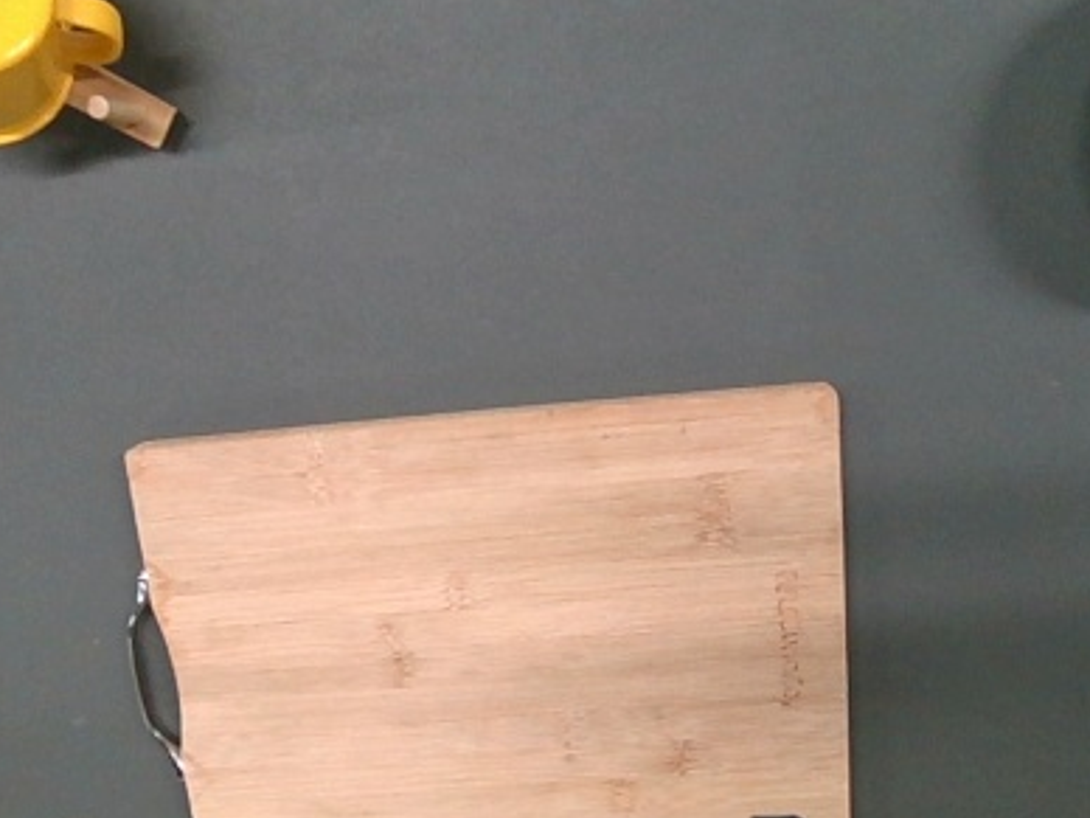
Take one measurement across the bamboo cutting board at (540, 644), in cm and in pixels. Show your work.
Physical span ≈ 32.5 cm
Opposite edges: (176, 672), (843, 621)
Apparent span = √((843 - 176)² + (672 - 621)²) = 669 px
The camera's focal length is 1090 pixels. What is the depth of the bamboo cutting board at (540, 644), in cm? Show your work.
Distance from the camera = focal length × physical span / apparent span = 1090 × 32.5 / 669 = 53.0 cm
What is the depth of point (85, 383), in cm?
51.9
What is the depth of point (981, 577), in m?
0.513
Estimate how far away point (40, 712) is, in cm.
56.1
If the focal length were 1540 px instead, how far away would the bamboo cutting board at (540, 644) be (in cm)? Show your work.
Distance from the camera = focal length × physical span / apparent span = 1540 × 32.5 / 669 = 74.8 cm
